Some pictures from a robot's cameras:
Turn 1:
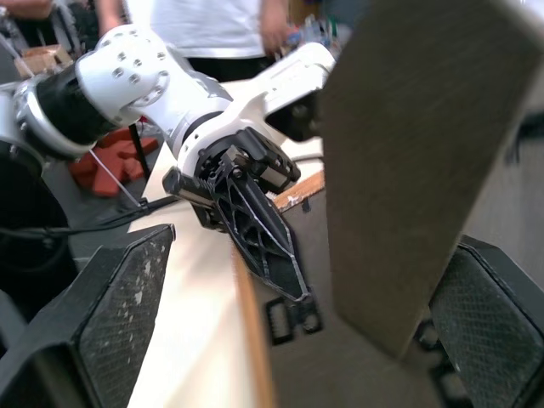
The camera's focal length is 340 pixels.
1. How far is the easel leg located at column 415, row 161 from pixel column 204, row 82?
roughly 215 mm
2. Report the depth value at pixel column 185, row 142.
roughly 202 mm
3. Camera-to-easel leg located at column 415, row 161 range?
roughly 63 mm
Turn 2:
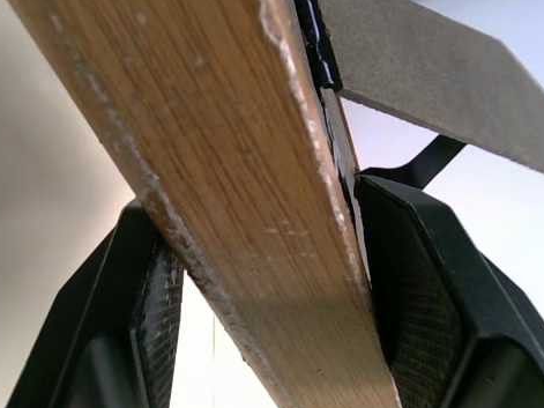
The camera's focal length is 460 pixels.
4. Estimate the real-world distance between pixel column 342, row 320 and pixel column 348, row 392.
roughly 23 mm
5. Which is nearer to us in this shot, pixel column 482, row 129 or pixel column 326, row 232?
pixel column 326, row 232
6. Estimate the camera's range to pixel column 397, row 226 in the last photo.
roughly 75 mm
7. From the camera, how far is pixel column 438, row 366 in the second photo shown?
roughly 66 mm
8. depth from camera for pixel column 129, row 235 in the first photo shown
roughly 87 mm
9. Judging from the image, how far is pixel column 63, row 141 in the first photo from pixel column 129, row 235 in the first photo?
roughly 215 mm
